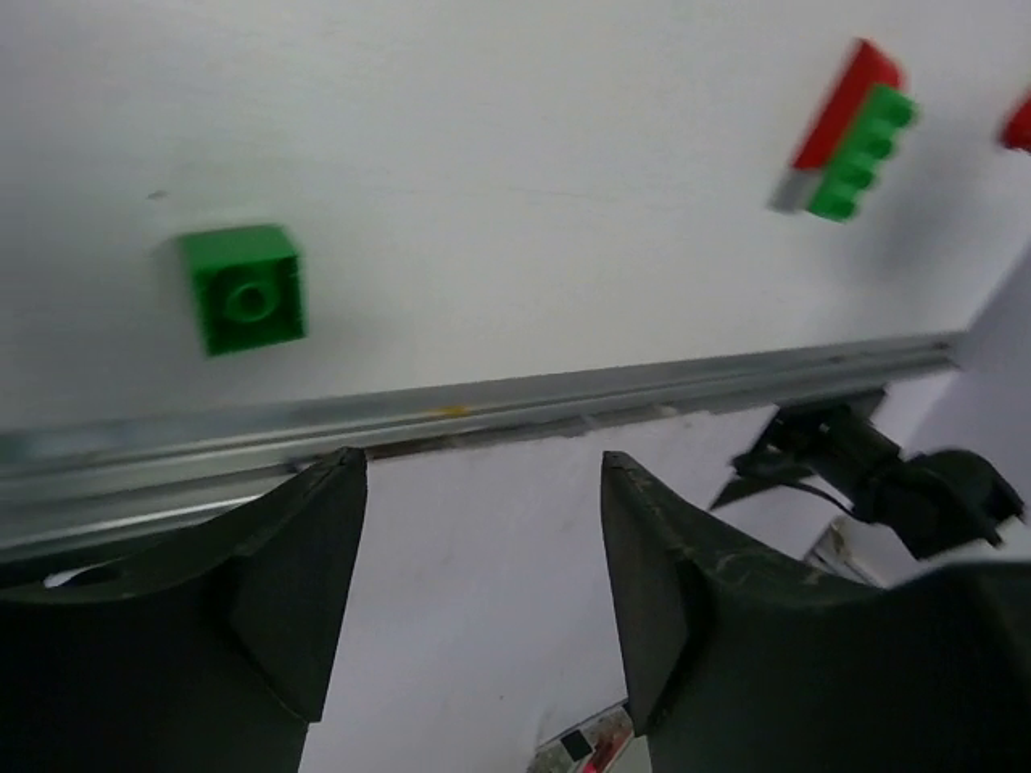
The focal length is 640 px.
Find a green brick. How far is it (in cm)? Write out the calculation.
Position in the image: (242, 269)
Edges: (234, 228), (257, 347)
Apparent size = √((257 − 234)² + (347 − 228)²) = 121 px
Physical size ≈ 3.7 cm
Depth = focal length × physical size ÷ apparent size = 640 × 3.7 ÷ 121 = 19.6 cm
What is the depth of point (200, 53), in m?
0.164
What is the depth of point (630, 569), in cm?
11.5
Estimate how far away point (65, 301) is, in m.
0.182
